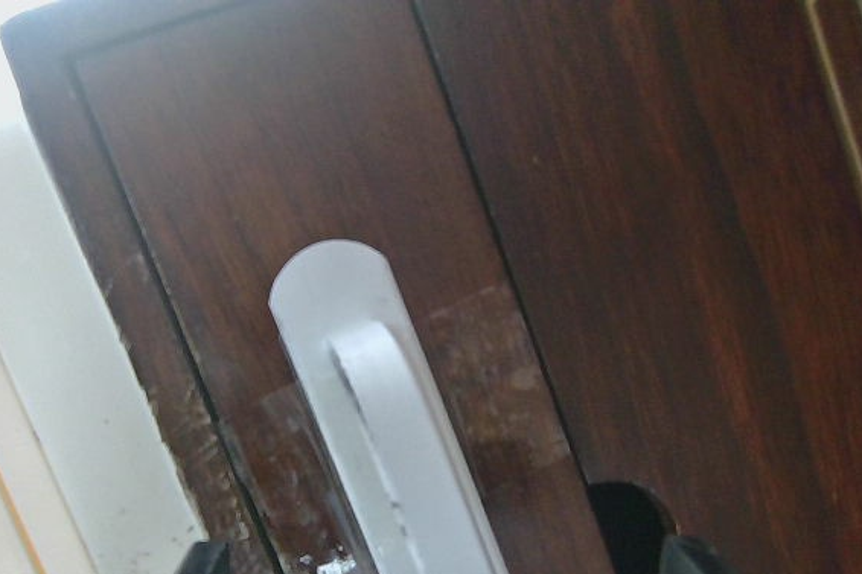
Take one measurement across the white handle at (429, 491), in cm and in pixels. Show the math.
Actual size: about 3.0 cm
Opposite edges: (356, 520), (471, 475)
Apparent size = sqrt((471 - 356)^2 + (520 - 475)^2) = 123 px
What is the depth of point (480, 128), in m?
0.175
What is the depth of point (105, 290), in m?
0.166
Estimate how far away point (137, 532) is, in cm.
17.5
